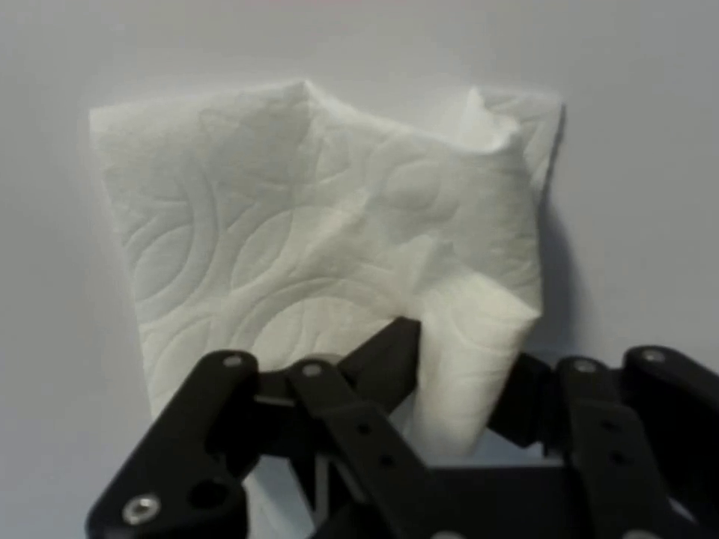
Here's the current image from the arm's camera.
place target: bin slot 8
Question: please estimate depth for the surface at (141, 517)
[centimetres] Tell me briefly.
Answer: The depth of the surface at (141, 517) is 8.0 centimeters.

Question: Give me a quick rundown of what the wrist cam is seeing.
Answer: A black two-jaw gripper reaches in from the bottom of the frame and has a white embossed paper sheet, like a napkin or paper towel, bunched between its jaws. The sheet is creased and partly folded at the upper right. The background is a plain pale grey surface.

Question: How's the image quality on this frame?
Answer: It's a bit soft and low-res with dim, greyish lighting, but the main shapes are still clear.

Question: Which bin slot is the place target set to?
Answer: The place target is bin slot 8.

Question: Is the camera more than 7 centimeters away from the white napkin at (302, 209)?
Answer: yes

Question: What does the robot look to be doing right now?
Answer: Grasping a soft sheet

